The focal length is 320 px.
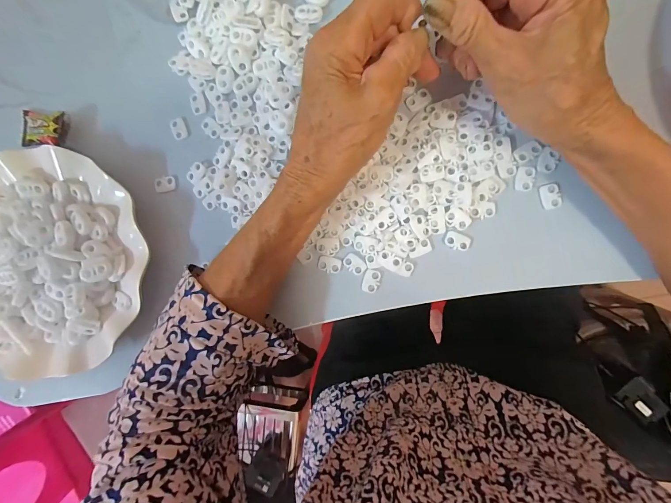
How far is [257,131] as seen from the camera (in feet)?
0.871

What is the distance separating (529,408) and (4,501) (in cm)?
85.7

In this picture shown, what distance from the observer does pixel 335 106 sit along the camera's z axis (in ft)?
0.582

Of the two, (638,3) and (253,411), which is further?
(253,411)

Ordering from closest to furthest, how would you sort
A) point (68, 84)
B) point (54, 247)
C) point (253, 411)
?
point (54, 247) < point (68, 84) < point (253, 411)

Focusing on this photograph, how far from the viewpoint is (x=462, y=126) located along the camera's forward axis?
240 mm

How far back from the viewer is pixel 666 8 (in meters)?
0.225

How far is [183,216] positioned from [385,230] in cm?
16.8

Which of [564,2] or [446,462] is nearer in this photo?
[564,2]

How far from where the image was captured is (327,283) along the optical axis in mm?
259

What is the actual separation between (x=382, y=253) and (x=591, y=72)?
159 mm

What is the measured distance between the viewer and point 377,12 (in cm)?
17.6

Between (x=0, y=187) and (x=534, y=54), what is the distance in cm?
40.2

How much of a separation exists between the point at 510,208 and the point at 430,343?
30.4 centimetres

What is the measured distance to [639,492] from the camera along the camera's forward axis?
0.217 m

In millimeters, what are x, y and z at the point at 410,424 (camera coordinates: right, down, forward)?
(71, 163, 303)

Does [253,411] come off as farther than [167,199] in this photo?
Yes

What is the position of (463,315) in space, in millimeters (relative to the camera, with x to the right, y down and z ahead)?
(194, 97, 485)

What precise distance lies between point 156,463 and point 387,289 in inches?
7.41

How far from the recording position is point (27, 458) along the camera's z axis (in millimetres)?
614

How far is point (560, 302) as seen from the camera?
424 mm

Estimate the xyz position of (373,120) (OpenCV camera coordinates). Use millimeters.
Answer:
(21, -74, 181)

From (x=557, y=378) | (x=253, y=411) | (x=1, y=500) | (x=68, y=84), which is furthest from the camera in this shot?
(x=253, y=411)
